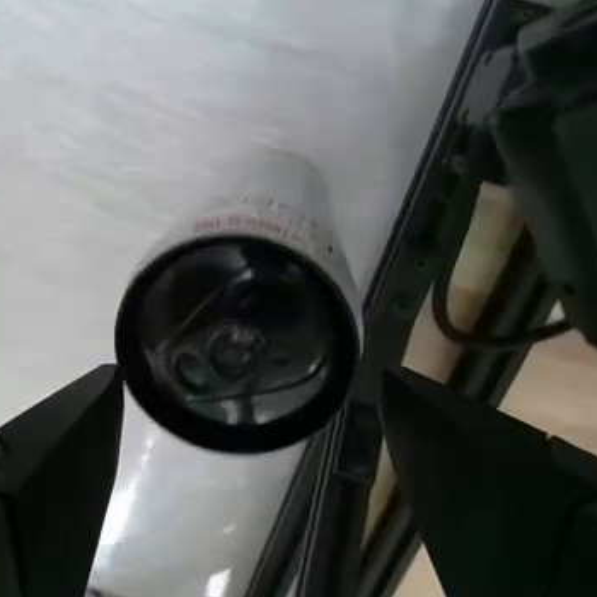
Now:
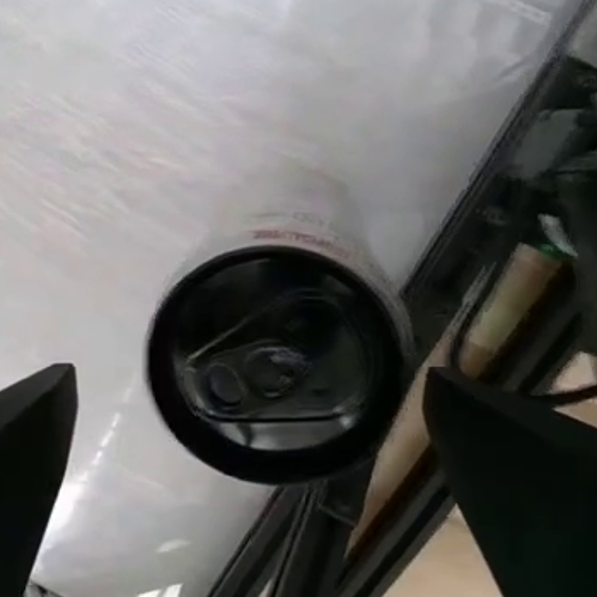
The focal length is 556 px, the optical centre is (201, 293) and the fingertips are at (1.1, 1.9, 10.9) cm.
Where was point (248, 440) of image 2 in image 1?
[224, 417]
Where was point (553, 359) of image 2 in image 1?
[540, 295]
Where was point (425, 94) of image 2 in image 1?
[380, 57]
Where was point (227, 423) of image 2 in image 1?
[202, 404]
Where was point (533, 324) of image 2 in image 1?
[517, 263]
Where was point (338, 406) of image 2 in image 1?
[301, 373]
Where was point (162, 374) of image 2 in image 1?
[138, 367]
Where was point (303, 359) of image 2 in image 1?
[260, 334]
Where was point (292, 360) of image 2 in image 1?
[249, 337]
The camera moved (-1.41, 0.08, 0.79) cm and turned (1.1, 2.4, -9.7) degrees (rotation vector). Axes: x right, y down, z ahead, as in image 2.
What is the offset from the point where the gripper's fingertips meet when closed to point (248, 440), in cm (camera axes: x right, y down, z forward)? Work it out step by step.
Same point in image 1: (224, 417)
Lens distortion: small
Without the rotation = (224, 417) rotated by (-1.1, -2.4, 9.7) degrees = (179, 428)
Shift in x = 179 − 248 = -69 px
Pixels from centre = 179 − 201 = -22 px
Depth = (focal length × move right − pixels from centre × move ahead) / shift = (556 × (-1.41) − (-22) × 0.79) / (-69) = (-783.96 − (-17.38)) / (-69) = -766.58 / (-69) = 11.1 cm
Right of the camera = (x − centre x) × depth / focal length = (248 − 201) × 11.1 / 556 = 0.9 cm
Down from the camera = (y − centre y) × depth / focal length = (440 − 293) × 11.1 / 556 = 2.9 cm
Offset = (right, down, depth) − fingertips = (0.9, 2.9, 11.1) − (1.1, 1.9, 10.9) = (-0.2, 1.0, 0.2) cm
Between the fingers? maybe
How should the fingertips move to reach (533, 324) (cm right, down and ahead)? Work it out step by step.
Same point in image 1: (517, 263)
Lens distortion: small
Without the rotation = (517, 263) rotated by (-1.1, -2.4, 9.7) degrees = (487, 325)
Shift in x = 487 − 533 = -46 px
Pixels from centre = 487 − 201 = 286 px
Depth = (focal length × move right − pixels from centre × move ahead) / shift = (556 × (-1.41) − 286 × 0.79) / (-46) = (-783.96 − 225.94) / (-46) = -1009.9 / (-46) = 22.0 cm
Right of the camera ≈ 13.3 cm
Down from the camera ≈ 1.3 cm
Offset = (right, down, depth) − fingertips = (13.3, 1.3, 22.0) − (1.1, 1.9, 10.9) = (12.2, -0.6, 11.1) cm
Between the fingers? no
